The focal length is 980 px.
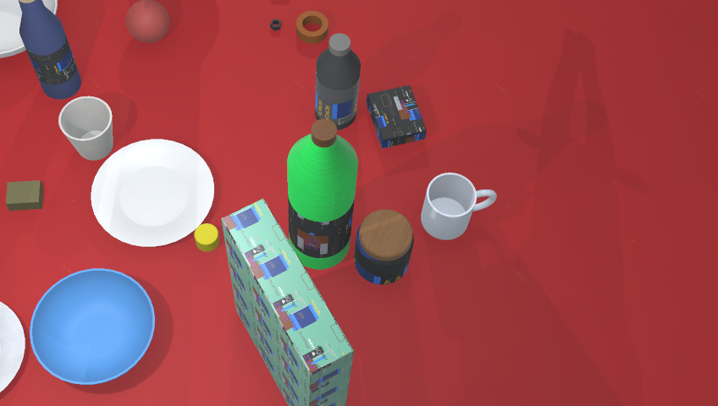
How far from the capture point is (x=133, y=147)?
145.7 cm

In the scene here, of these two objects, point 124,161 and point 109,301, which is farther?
point 124,161

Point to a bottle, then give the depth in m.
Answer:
[337,82], 1.395 m

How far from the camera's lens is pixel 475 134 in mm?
1518

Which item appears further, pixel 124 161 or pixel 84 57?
pixel 84 57

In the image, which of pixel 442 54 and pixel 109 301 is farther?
pixel 442 54

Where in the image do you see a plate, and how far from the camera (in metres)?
(152,193), 1.438 metres

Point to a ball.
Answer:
(147, 21)

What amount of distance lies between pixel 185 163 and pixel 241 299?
288mm

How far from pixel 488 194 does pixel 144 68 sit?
1.897 feet

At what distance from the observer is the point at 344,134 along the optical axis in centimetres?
150.6

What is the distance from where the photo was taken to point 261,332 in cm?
123.0

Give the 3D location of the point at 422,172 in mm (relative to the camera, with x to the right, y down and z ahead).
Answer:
(97, -47, 1483)

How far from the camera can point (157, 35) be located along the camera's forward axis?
5.017 feet

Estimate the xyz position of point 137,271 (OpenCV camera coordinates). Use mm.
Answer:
(-313, 97, 1384)

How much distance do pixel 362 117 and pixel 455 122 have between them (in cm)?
14.5

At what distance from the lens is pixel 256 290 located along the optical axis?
1.103 m

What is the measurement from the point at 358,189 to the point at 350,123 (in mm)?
112

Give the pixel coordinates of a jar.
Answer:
(383, 247)

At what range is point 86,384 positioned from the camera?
125.9 centimetres

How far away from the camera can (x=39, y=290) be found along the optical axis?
4.474 ft
